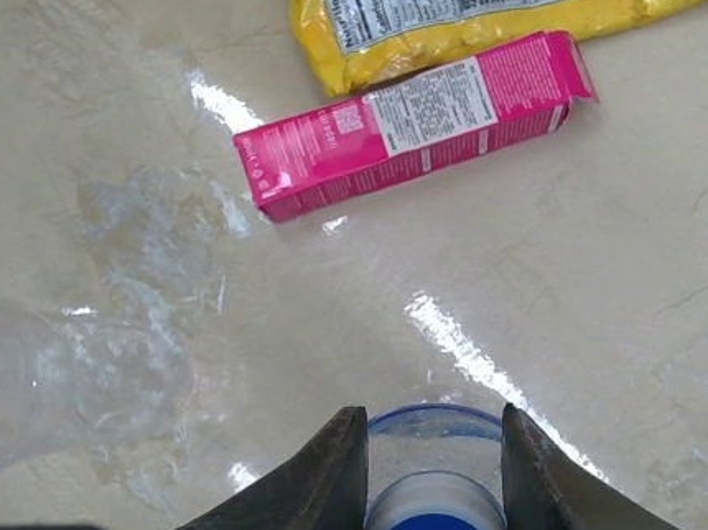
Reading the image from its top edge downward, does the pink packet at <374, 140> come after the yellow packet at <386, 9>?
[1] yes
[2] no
1
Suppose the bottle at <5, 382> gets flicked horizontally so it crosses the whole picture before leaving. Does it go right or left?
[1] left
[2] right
2
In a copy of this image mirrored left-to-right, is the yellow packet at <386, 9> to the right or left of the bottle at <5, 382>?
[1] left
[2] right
1
